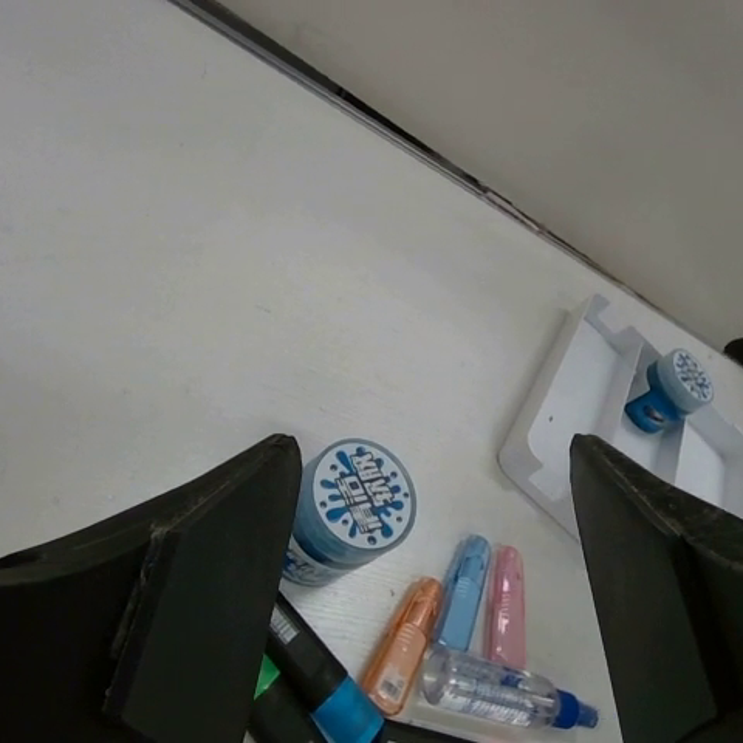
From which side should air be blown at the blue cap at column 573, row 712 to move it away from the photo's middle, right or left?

left

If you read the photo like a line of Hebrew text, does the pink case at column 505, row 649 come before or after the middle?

before

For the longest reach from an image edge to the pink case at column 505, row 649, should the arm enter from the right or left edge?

left

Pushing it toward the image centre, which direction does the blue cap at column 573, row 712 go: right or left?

left

